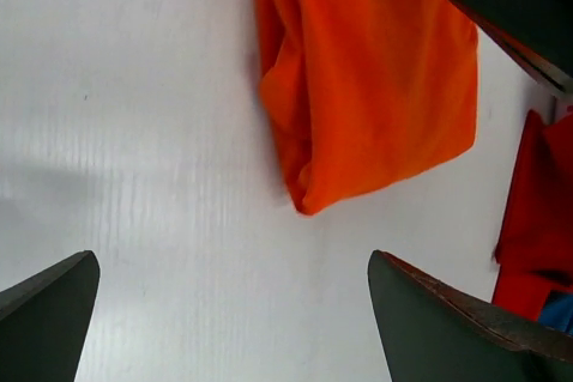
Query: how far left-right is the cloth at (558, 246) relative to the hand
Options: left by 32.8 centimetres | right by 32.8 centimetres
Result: right by 32.8 centimetres
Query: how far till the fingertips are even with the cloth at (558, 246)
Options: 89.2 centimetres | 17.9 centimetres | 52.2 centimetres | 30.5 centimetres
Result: 17.9 centimetres
